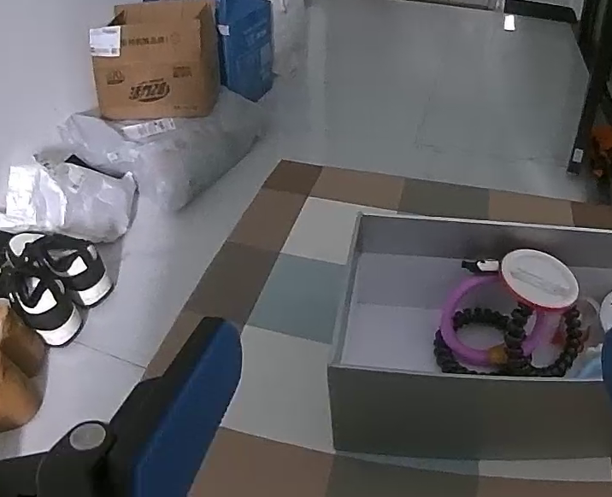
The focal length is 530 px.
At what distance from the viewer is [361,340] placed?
0.886 feet

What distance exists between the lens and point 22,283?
80.1cm

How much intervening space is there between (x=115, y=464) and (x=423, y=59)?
181.3 centimetres

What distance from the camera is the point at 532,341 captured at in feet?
0.783

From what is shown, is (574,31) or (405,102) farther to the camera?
(574,31)

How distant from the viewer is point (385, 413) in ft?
0.647

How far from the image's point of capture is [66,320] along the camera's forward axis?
78.8 cm

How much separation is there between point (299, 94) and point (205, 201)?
54.7cm

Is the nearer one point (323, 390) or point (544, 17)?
point (323, 390)

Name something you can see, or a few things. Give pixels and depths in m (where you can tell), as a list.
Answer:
- open grey box (510, 382): 0.173 m
- black bead bracelet (482, 331)
- purple bangle (463, 293)

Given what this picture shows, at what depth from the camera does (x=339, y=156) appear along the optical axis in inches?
47.82

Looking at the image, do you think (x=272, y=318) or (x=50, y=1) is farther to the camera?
(x=50, y=1)

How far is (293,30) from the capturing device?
5.001 feet

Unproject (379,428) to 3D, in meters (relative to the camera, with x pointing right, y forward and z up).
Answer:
(0.027, 0.205, -0.074)

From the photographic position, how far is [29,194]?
3.062 ft

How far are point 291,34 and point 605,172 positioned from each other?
1001mm

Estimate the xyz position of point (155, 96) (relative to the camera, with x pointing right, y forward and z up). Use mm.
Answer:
(-332, 1072, 313)

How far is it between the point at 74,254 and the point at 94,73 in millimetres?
434
